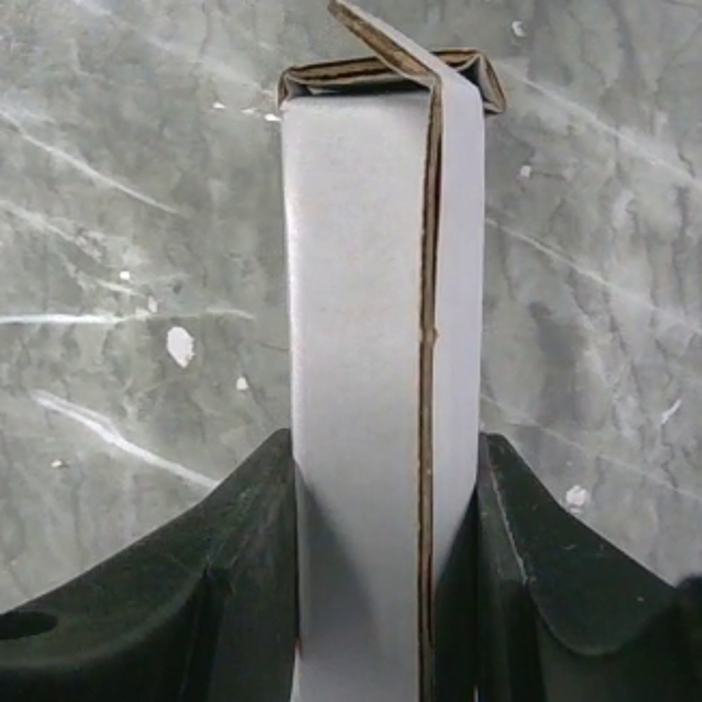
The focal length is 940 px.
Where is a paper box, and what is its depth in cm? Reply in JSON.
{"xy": [382, 113], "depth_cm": 11.0}
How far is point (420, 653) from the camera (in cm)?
11.5
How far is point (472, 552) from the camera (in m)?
0.120
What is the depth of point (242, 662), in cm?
8.6
